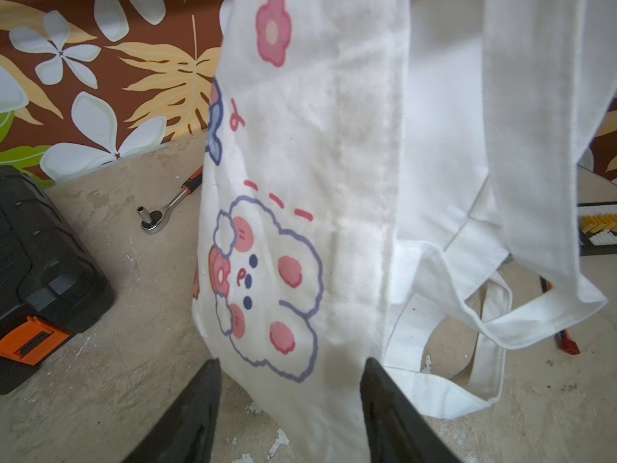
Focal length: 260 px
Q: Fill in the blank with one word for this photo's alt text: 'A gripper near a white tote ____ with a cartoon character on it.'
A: bag
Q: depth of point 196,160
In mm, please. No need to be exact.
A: around 459 mm
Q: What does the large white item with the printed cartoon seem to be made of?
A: Fabric, possibly canvas
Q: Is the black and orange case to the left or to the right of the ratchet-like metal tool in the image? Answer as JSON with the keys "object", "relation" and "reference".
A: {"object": "black and orange case", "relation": "left of", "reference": "ratchet-like metal tool"}
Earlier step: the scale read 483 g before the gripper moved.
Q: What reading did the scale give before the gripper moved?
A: The scale read 483 g.
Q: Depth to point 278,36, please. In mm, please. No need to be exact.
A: around 101 mm
